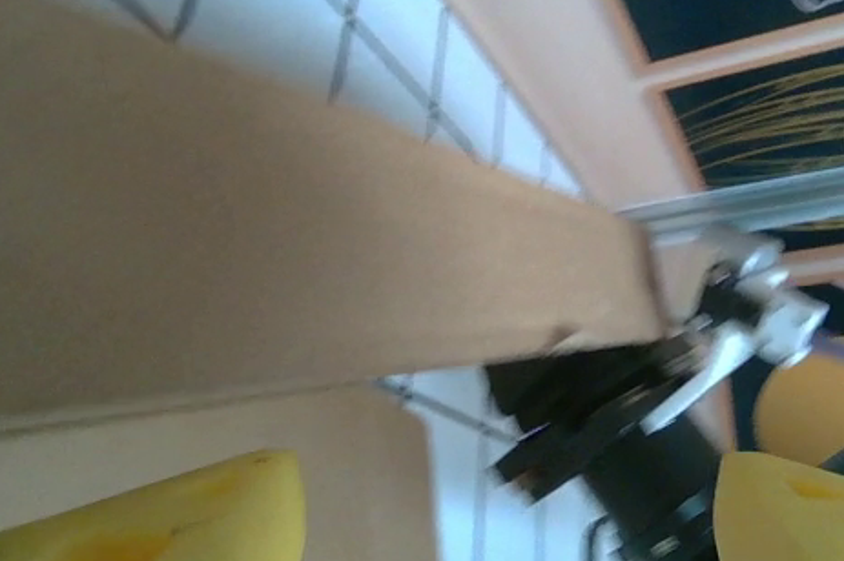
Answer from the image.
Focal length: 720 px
Q: lateral offset of the cardboard located at <155, 221> from the end effector's fingertips.
1: left: 2 inches
2: right: 2 inches
-> 1
Say the depth of the cardboard located at <155, 221>.
1: 2 inches
2: 9 inches
3: 1 inch
4: 4 inches
-> 4
